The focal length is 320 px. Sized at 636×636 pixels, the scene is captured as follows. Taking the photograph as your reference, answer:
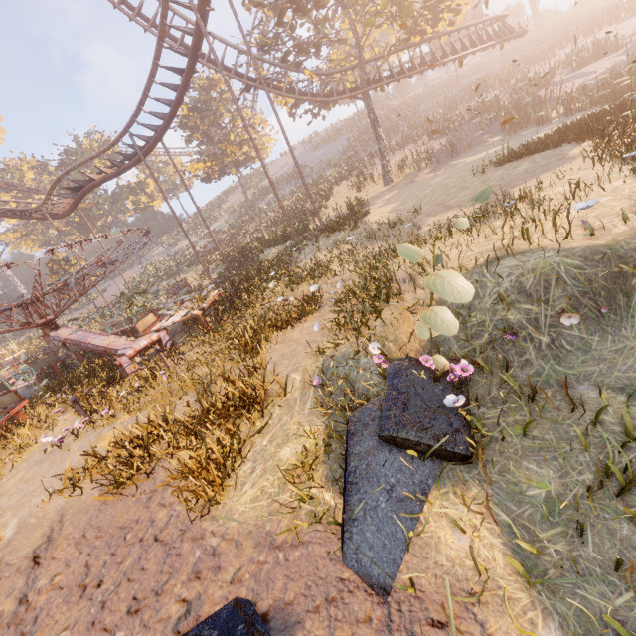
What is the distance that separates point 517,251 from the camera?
440 centimetres

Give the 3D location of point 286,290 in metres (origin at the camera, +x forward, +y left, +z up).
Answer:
(10.57, 1.04, 0.91)

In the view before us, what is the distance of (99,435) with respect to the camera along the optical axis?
6.44m

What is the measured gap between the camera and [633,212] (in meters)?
3.90

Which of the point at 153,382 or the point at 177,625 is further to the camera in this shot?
the point at 153,382

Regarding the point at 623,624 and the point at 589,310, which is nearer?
the point at 623,624

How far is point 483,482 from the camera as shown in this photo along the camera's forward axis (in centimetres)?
277

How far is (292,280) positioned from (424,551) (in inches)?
343

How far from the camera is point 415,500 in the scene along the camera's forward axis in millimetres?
2814

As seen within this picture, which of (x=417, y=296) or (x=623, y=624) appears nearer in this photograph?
(x=623, y=624)

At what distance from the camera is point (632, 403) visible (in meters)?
2.90

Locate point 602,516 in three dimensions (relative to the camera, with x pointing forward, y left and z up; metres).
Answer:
(2.22, -1.99, -1.39)

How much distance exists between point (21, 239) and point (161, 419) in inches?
2756

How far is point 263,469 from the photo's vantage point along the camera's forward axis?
13.4ft

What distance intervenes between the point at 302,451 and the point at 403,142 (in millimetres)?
37071

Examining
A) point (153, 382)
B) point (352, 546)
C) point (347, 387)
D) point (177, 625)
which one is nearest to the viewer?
point (352, 546)

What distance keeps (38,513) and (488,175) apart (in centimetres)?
1508

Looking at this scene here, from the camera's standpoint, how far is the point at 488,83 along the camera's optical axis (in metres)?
35.7

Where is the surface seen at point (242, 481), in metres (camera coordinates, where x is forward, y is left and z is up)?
(4.03, 0.95, -2.07)

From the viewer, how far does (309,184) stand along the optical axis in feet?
129

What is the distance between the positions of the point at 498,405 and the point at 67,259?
1871 inches

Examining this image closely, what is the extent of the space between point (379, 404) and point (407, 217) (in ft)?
34.4

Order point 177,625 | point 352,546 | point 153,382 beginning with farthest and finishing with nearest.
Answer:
point 153,382
point 177,625
point 352,546
